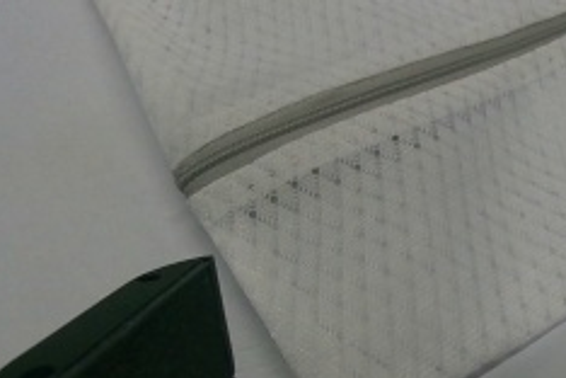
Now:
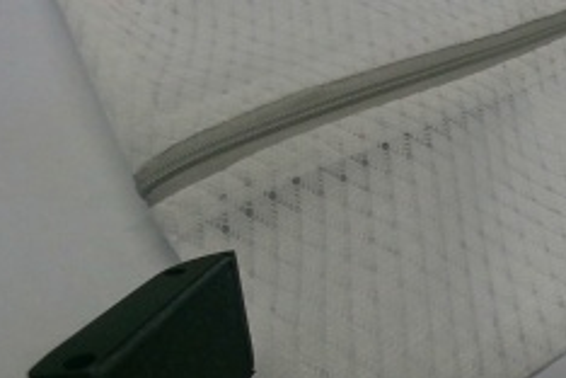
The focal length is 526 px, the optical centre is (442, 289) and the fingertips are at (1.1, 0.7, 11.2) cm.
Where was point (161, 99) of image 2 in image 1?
[196, 105]
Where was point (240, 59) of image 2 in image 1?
[265, 68]
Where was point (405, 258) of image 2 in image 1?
[413, 235]
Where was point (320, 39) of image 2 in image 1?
[336, 48]
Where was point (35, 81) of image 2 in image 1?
[88, 95]
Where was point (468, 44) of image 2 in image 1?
[471, 47]
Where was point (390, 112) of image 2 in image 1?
[400, 109]
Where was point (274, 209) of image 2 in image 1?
[296, 196]
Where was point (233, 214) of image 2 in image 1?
[260, 201]
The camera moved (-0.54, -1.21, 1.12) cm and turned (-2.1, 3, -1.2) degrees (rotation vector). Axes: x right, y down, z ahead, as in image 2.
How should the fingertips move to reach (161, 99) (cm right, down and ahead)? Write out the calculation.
Same point in image 1: (196, 105)
Lens distortion: small
Without the rotation = (196, 105) rotated by (2.1, -3, 1.2) degrees = (162, 72)
Parallax in y = 72 - 99 = -27 px
Pixels from centre = 72 - 289 = -217 px
Depth = (focal length * move down - pixels from centre * move ahead) / parallax = (526 * (-1.21) - (-217) * 1.12) / (-27) = (-636.46 - (-243.04)) / (-27) = -393.42 / (-27) = 14.6 cm
Right of the camera = (x - centre x) * depth / focal length = (161 - 442) * 14.6 / 526 = -7.8 cm
Down from the camera = (y - centre y) * depth / focal length = (99 - 289) * 14.6 / 526 = -5.3 cm
From the fingertips = (right, down, depth) - fingertips = (-7.8, -5.3, 14.6) - (1.1, 0.7, 11.2) = (-8.9, -6.0, 3.4) cm
Between the fingers? no
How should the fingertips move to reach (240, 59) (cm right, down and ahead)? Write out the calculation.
Same point in image 1: (265, 68)
Lens distortion: small
Without the rotation = (265, 68) rotated by (2.1, -3, 1.2) degrees = (236, 36)
Parallax in y = 36 - 59 = -23 px
Pixels from centre = 36 - 289 = -253 px
Depth = (focal length * move down - pixels from centre * move ahead) / parallax = (526 * (-1.21) - (-253) * 1.12) / (-23) = (-636.46 - (-283.36)) / (-23) = -353.1 / (-23) = 15.4 cm
Right of the camera = (x - centre x) * depth / focal length = (240 - 442) * 15.4 / 526 = -5.9 cm
Down from the camera = (y - centre y) * depth / focal length = (59 - 289) * 15.4 / 526 = -6.7 cm
From the fingertips = (right, down, depth) - fingertips = (-5.9, -6.7, 15.4) - (1.1, 0.7, 11.2) = (-7.0, -7.4, 4.2) cm
Between the fingers? no
